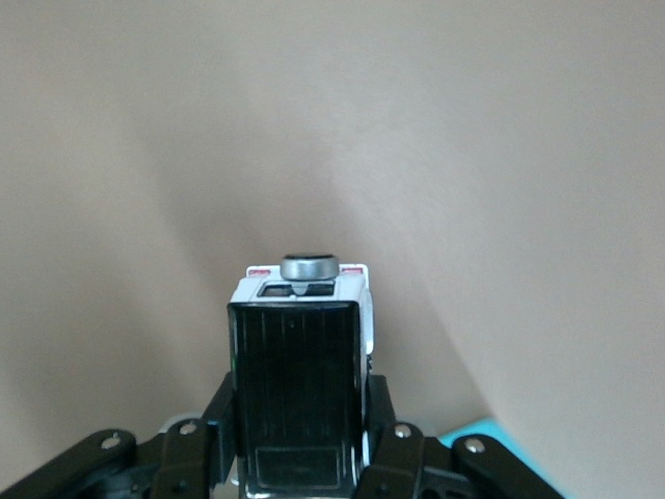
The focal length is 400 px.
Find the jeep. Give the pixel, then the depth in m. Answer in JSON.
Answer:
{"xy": [301, 390], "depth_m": 0.135}

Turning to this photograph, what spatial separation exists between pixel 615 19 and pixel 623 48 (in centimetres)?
2.0

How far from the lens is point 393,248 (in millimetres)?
290

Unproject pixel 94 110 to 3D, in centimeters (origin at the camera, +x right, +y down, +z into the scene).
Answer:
(-17.1, -10.0, 28.2)

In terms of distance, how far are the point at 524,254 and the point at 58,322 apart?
1.144ft

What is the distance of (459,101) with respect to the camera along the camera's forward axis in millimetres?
277

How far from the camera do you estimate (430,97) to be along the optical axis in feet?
0.910

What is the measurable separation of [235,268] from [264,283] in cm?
15.2

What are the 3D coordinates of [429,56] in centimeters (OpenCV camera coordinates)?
(6.5, -13.4, 27.4)

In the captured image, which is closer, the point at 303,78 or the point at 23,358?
the point at 303,78

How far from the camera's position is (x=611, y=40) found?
0.889ft

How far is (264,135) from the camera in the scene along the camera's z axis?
11.12 inches

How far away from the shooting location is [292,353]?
0.134 m

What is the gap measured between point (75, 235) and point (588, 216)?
37.2cm

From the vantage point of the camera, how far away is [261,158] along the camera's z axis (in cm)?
28.4

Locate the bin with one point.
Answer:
[488,432]

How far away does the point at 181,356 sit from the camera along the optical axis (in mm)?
302
